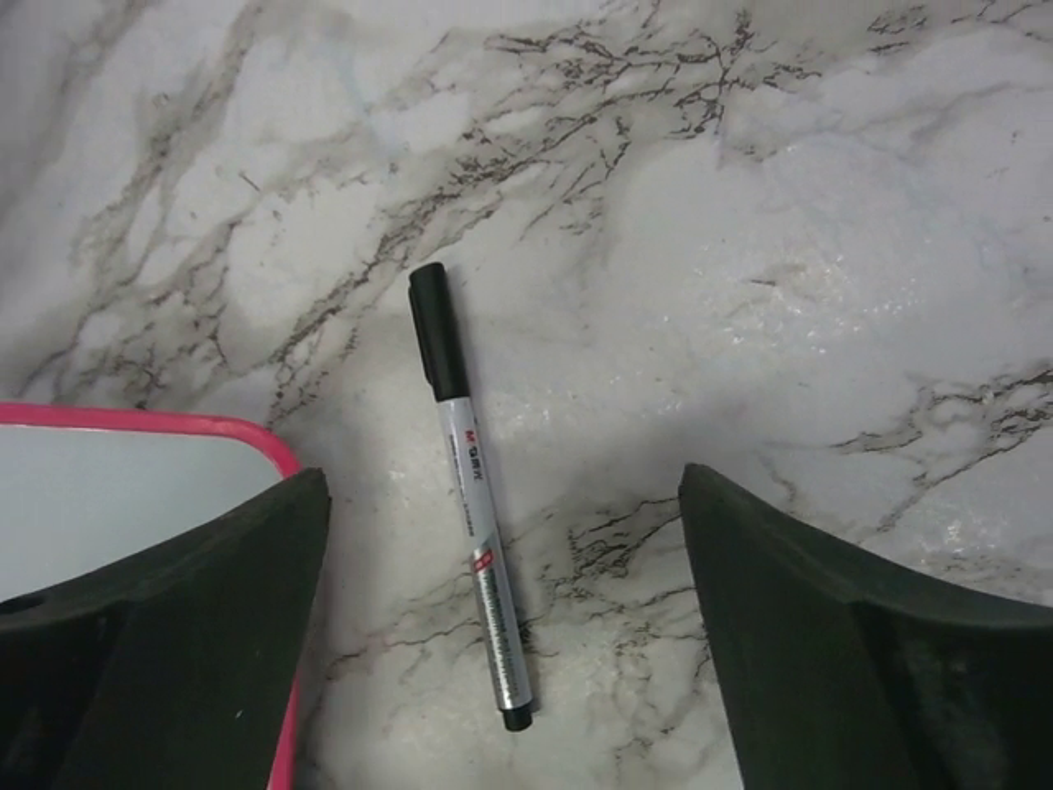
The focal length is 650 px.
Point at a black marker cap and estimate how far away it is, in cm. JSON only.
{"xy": [430, 288], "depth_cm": 19.7}
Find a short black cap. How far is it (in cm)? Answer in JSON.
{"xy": [517, 720], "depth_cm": 19.3}
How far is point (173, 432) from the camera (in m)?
0.181
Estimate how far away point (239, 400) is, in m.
0.227
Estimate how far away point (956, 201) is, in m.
0.166
